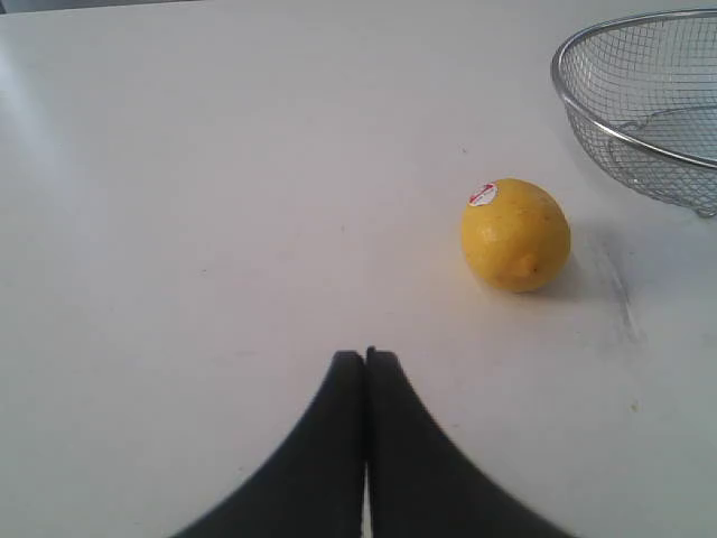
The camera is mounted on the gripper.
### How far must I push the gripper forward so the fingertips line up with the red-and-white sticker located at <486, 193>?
0.18 meters

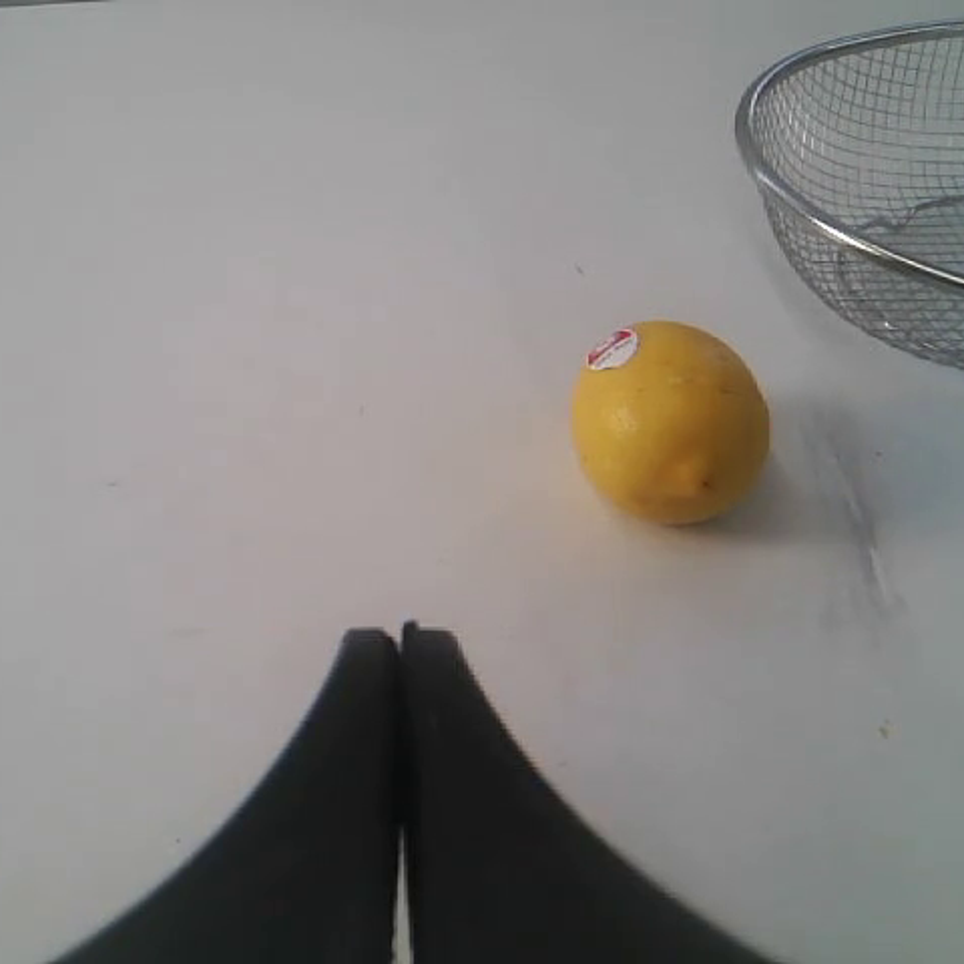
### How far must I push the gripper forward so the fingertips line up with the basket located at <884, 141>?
0.34 meters

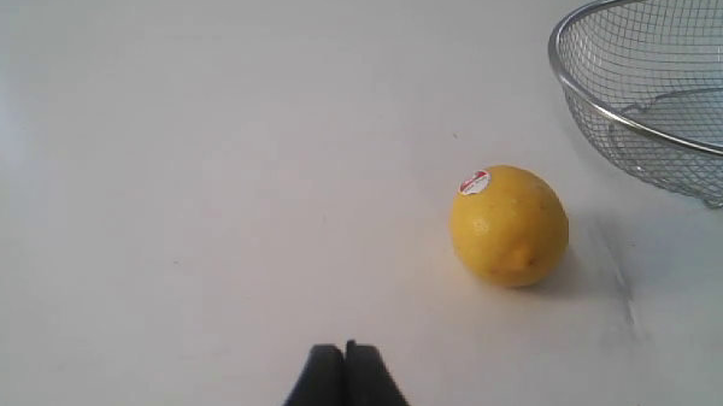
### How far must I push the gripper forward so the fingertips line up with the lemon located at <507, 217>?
0.15 meters

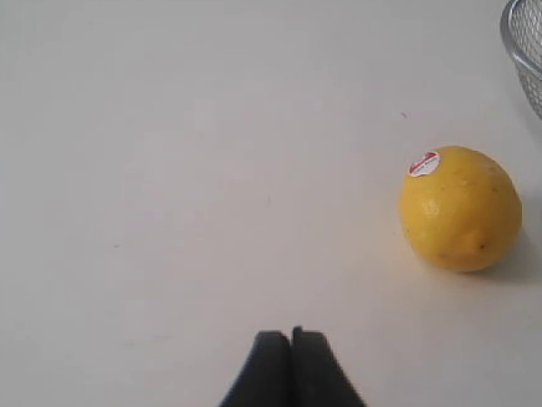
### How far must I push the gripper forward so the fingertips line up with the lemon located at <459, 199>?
0.15 meters

